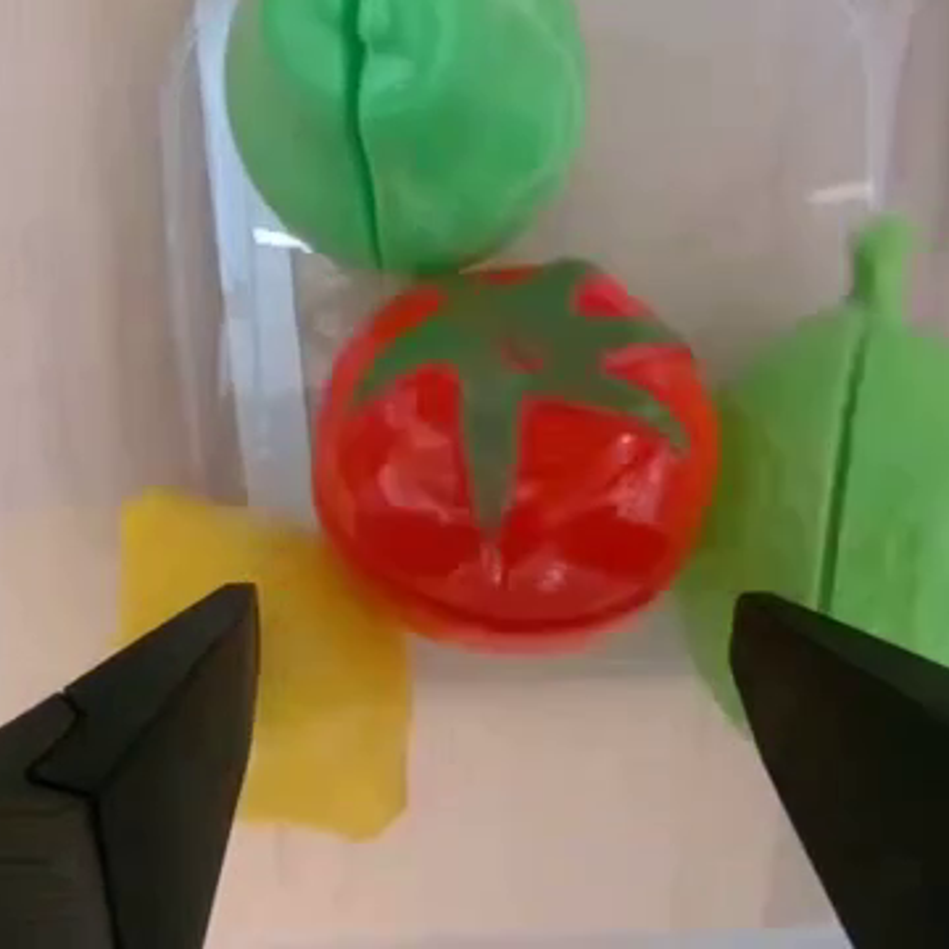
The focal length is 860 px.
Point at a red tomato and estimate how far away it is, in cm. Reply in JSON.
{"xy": [512, 465], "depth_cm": 8.9}
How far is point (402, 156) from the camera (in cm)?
9.3
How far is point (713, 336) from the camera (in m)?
0.149
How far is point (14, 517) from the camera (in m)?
0.156
